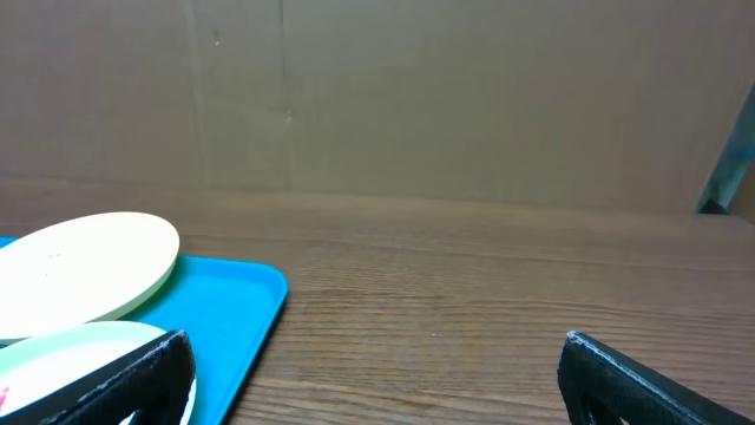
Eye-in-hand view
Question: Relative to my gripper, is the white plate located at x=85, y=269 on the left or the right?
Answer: Left

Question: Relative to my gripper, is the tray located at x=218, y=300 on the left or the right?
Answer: Left

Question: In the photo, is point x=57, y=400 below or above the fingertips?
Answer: Below

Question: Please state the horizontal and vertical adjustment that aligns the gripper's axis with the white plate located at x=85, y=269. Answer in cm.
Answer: 30.8 centimeters to the left; 15.2 centimeters down

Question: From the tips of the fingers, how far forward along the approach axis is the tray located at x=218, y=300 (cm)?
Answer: Approx. 23.3 centimeters

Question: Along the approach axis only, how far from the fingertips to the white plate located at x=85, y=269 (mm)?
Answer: Approx. 265 millimeters

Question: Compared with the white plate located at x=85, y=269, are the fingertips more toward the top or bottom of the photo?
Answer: Bottom

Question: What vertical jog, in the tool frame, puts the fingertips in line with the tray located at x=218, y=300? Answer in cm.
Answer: 16.5 centimeters down

